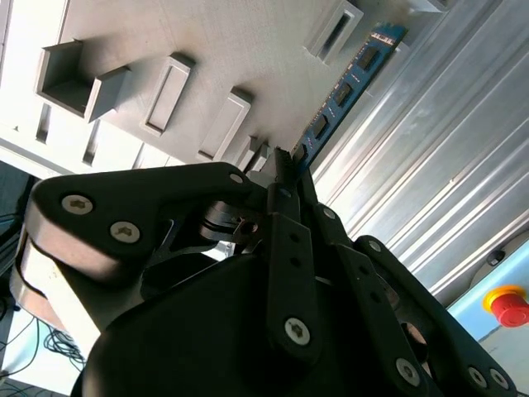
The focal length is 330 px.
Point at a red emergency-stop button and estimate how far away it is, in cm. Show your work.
Pixel: (506, 302)
Edges: (502, 287), (510, 327)
Span in pixels = √((510 − 502)² + (327 − 287)²) = 41 px
True span ≈ 3.3 cm
Depth = focal length × true span / span in pixels = 330 × 3.3 / 41 = 26.6 cm
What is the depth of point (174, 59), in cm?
21.7
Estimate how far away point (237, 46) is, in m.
0.221
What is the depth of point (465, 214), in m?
0.291
